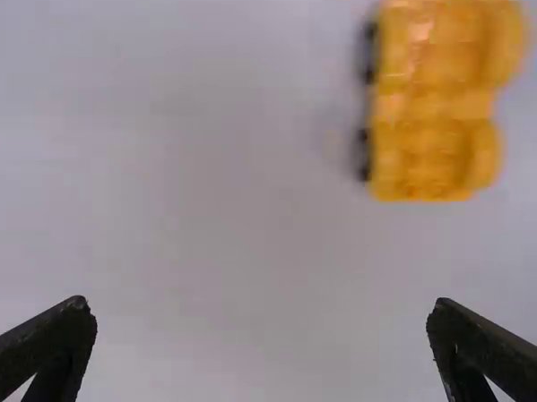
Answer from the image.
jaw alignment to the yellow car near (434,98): right: 7.4 cm, up: 4.3 cm
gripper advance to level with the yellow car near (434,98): 7.9 cm
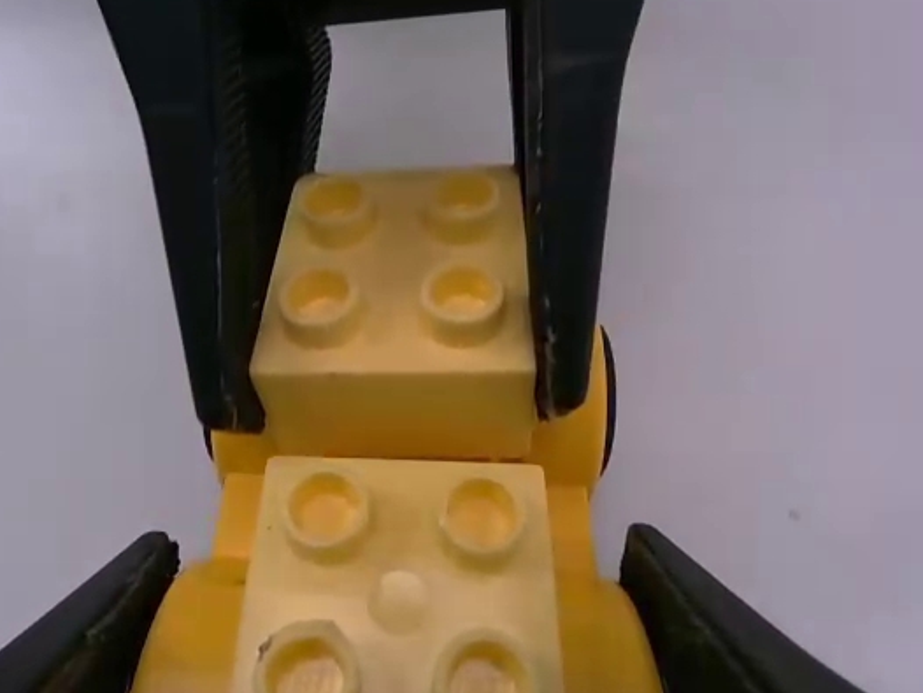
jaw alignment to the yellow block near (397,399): left: 0.0 cm, up: 3.3 cm
